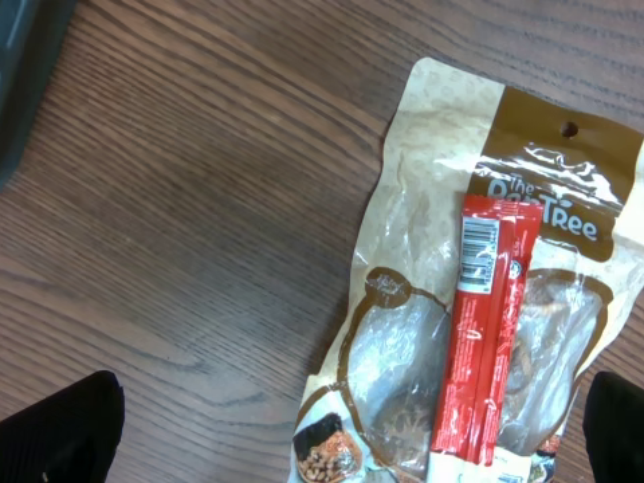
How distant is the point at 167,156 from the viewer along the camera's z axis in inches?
8.90

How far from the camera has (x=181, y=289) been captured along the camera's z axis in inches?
9.51

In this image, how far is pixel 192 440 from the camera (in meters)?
0.263

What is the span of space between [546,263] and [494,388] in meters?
0.062

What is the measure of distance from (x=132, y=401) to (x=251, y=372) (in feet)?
0.249

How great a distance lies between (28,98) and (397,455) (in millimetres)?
250

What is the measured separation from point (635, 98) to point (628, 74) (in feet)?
0.039

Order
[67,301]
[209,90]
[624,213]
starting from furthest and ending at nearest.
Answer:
[67,301] → [209,90] → [624,213]

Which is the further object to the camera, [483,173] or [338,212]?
[338,212]

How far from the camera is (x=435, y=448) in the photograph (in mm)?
206

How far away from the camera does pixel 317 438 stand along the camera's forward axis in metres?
0.227

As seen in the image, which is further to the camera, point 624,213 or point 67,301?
point 67,301

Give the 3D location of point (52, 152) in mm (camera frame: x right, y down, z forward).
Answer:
(-139, -46, 232)

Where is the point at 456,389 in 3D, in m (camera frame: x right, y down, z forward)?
(0.062, 0.069, 0.197)

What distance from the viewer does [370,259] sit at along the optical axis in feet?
0.714

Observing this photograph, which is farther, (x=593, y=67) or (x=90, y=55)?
(x=90, y=55)

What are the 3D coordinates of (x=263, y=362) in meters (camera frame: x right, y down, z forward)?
(-0.032, 0.068, 0.247)

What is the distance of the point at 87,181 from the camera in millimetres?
234

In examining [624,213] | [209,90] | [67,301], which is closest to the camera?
[624,213]

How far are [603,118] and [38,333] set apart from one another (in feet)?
1.049

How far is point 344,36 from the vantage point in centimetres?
20.5

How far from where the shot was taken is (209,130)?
0.724 ft
